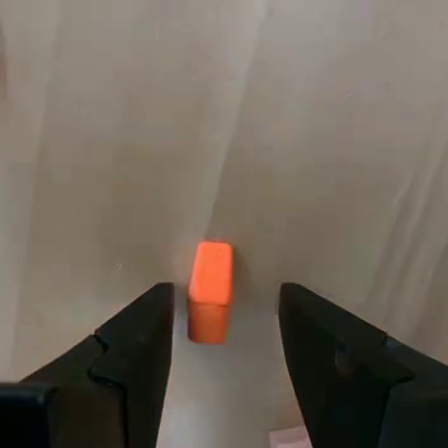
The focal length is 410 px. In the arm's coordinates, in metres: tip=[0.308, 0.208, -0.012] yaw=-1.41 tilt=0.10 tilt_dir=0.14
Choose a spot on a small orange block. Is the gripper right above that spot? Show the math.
Small orange block: pixel (210, 291)
Spot straight below the gripper: (233, 303)
Error right in the picture ≈ -0.006 m
Error up in the picture ≈ 0.007 m
Picture right, in the arm's axes = (cos(yaw), sin(yaw)) = (cos(-1.41), sin(-1.41)) = (0.160, -0.987)
Picture up, in the arm's axes = (-sin(yaw), cos(yaw)) = (0.987, 0.160)
Move = error right × picture right + error up × picture up = -0.006 × (0.160, -0.987) + 0.007 × (0.987, 0.160) = (0.006, 0.007) m
New position = tip + move = (0.308, 0.208) + (0.006, 0.007) = (0.314, 0.215) m
Length of the move = √(0.006² + 0.007²) = 0.009 m
Lined up (within 0.02 m)? 0.009 < 0.02, so yes
